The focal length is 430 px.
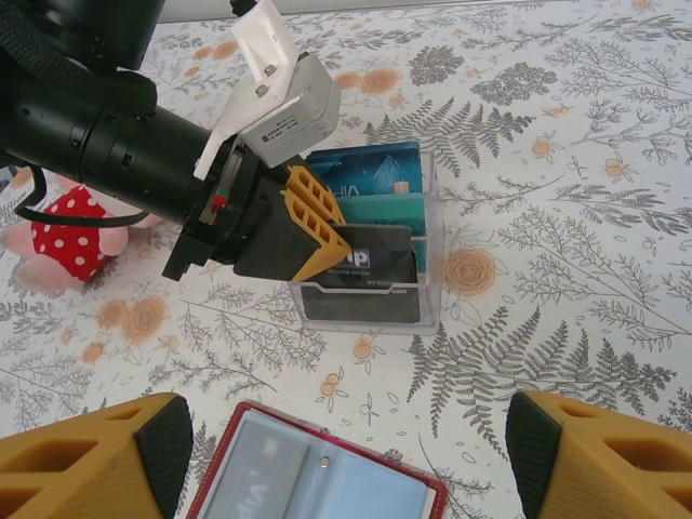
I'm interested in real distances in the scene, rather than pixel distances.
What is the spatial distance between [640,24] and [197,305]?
48.3 cm

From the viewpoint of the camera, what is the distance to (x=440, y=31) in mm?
473

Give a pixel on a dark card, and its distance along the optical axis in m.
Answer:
[373, 265], 0.292 m

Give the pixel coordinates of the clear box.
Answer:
[433, 281]

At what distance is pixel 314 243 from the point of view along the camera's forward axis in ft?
0.80

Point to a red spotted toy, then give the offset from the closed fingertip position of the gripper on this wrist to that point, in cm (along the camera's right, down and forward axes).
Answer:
(78,248), offset (-25.5, -4.4, 30.7)

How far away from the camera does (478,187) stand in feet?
1.17

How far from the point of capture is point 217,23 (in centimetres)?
64.3

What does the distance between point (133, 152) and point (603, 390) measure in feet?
0.97

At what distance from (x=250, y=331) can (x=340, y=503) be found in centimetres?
14.9

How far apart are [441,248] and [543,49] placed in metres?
0.24

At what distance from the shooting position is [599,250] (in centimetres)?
30.0

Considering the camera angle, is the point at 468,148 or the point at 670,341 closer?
the point at 670,341

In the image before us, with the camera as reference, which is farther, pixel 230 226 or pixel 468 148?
pixel 468 148

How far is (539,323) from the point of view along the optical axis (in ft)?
0.94

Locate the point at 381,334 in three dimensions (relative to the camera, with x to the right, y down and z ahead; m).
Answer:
(0.025, 0.056, 0.317)

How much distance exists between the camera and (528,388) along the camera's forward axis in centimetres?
26.9

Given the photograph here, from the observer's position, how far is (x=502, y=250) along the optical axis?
1.055 feet

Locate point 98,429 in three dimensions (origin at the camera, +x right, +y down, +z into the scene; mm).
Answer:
(-43, 30, 73)

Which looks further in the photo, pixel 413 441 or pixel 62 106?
pixel 413 441
